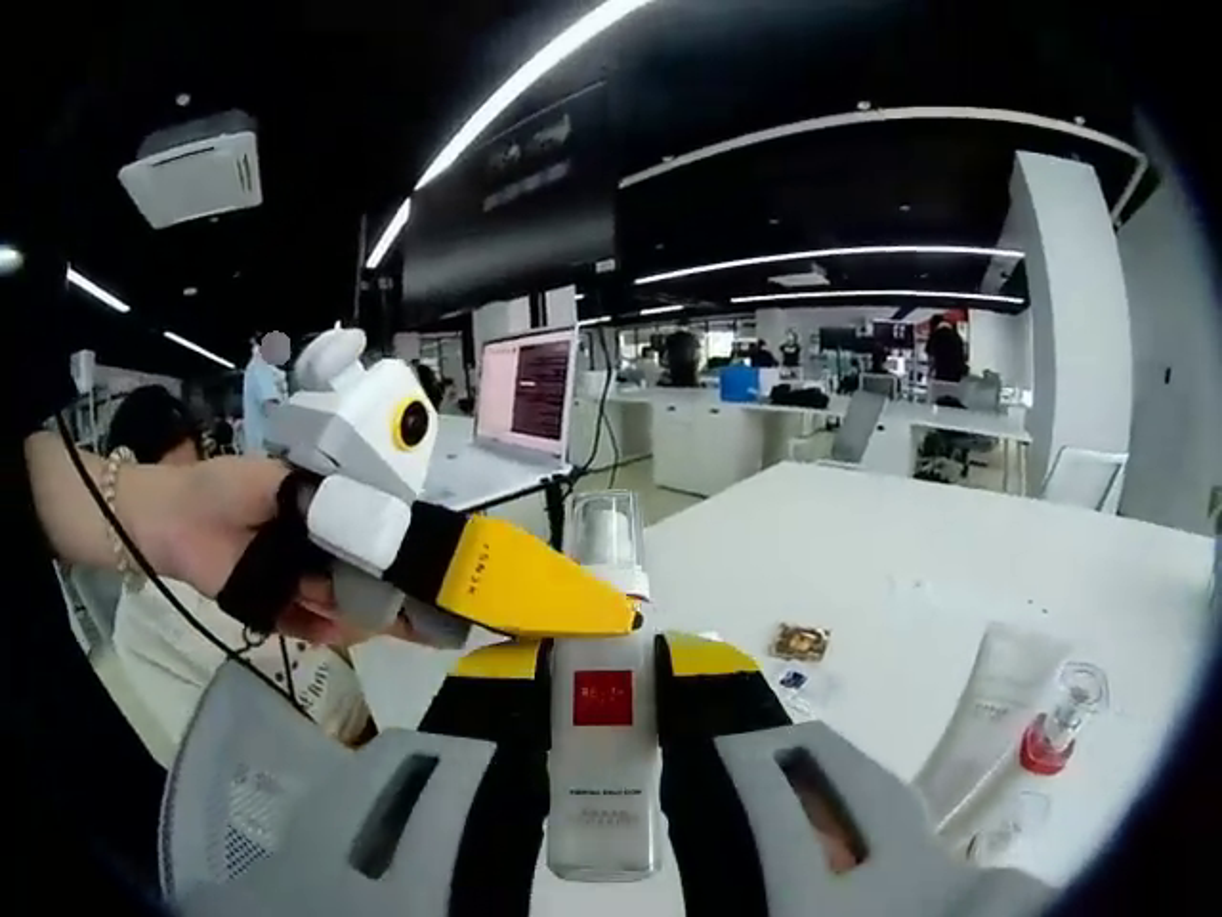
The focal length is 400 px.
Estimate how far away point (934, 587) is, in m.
0.408
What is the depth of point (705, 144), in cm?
225.1
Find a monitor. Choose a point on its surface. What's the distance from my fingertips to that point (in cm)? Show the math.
Where the fingertips would meet: pixel (639, 624), depth ≈ 12.8 cm
Monitor: pixel (524, 405), depth ≈ 75.0 cm
Forward = object depth - fingertip depth = 75.0 - 12.8 = 62.2 cm
Right of the fingertips ≈ -16.6 cm
Down from the fingertips ≈ -15.7 cm
Distance = sqrt(forward^2 + right^2 + down^2) = sqrt(62.2^2 + (-16.6)^2 + (-15.7)^2) = 66.3 cm
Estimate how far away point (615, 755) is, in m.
0.080
